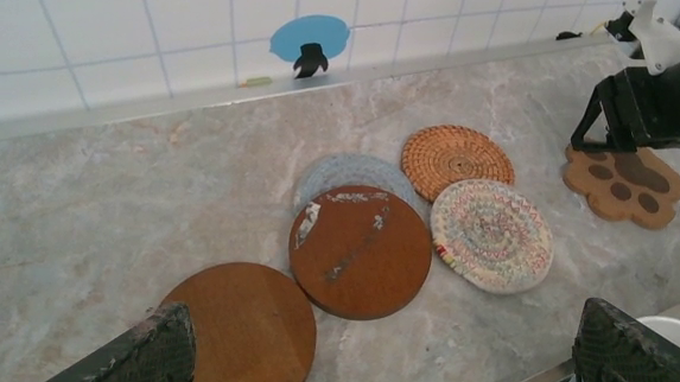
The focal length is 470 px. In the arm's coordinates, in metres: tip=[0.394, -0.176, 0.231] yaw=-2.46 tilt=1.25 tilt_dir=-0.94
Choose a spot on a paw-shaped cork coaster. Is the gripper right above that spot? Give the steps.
Paw-shaped cork coaster: at (626, 185)
Where the gripper would land: below the image
Gap right in the image ~ 0.268 m
Gap up in the image ~ 0.255 m
Image right, in the arm's axes = (cos(yaw), sin(yaw)) = (cos(-2.46), sin(-2.46)) = (-0.777, -0.630)
Image up, in the arm's axes = (-sin(yaw), cos(yaw)) = (0.630, -0.777)
Move = gap right * image right + gap up * image up = 0.268 * (-0.777, -0.630) + 0.255 * (0.630, -0.777) = (-0.048, -0.367) m
Goal = tip + move = (0.394, -0.176) + (-0.048, -0.367) = (0.346, -0.543) m
Length of the move = sqrt((-0.048)**2 + (-0.367)**2) = 0.370 m
Lined up (within 0.02 m)? 0.370 >= 0.02, so no
